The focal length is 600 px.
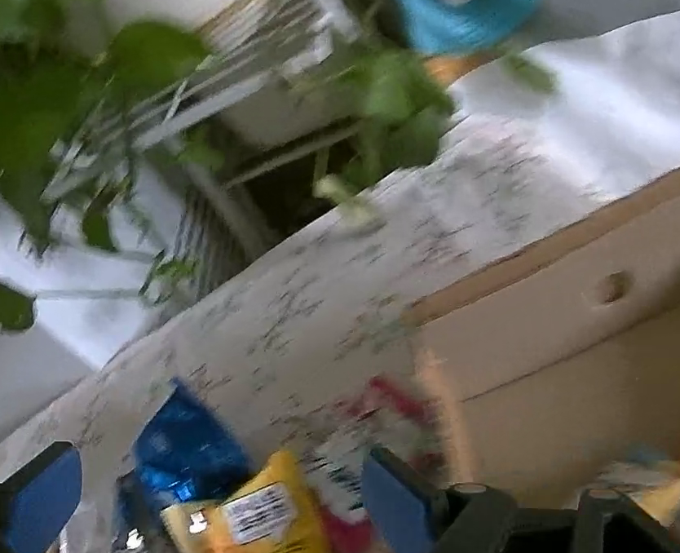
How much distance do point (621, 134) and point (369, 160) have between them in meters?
0.231

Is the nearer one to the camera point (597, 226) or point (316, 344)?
point (597, 226)

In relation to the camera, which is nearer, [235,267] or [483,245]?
[483,245]

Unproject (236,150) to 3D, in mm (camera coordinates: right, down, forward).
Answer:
(-114, -144, 673)

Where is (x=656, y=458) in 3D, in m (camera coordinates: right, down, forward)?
(0.137, 0.072, 0.222)

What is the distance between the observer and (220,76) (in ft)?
1.167

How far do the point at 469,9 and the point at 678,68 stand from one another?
185 millimetres

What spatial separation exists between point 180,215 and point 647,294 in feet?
1.718

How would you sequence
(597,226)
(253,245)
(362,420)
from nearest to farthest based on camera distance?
(597,226), (362,420), (253,245)

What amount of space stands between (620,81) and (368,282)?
263mm

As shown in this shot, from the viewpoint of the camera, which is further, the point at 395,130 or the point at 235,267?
the point at 235,267

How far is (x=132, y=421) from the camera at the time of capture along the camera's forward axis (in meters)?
0.421

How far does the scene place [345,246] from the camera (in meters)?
0.442

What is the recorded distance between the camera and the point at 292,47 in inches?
13.02

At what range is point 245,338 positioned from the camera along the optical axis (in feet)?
1.396

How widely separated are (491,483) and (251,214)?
0.506 metres

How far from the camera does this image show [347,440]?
312 mm

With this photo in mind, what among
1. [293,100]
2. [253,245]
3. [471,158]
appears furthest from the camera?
[253,245]

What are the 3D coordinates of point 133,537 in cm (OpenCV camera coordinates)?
(-12.1, 15.9, 32.7)

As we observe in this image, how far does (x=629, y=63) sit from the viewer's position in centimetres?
41.6

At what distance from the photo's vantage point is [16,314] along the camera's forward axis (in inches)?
13.74

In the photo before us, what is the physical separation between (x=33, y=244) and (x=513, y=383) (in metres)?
0.369

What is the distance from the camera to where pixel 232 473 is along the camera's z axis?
0.304m
